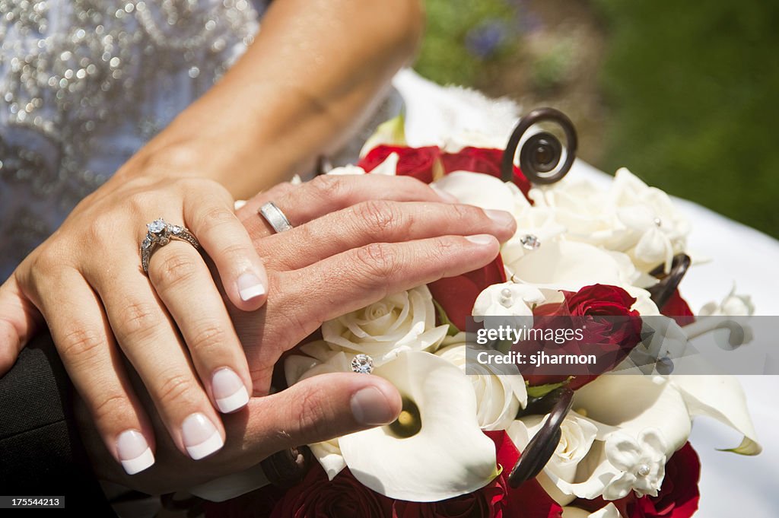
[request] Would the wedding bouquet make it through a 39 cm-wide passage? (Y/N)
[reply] Y
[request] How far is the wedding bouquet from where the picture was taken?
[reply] 39.0 cm
